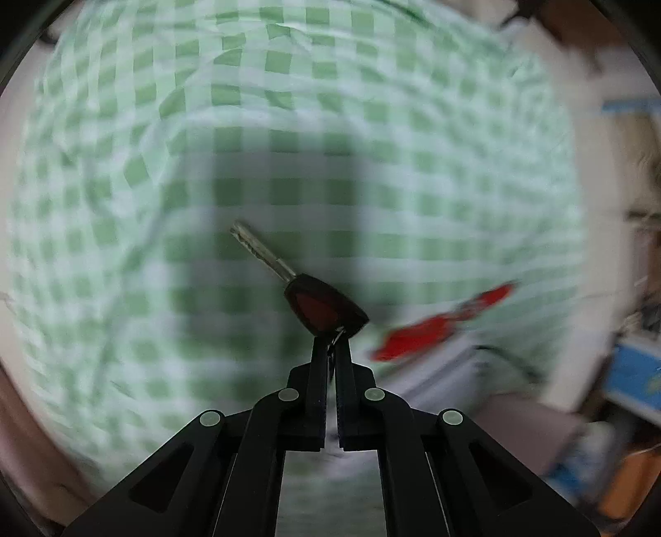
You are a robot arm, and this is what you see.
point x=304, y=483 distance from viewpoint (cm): 19.4
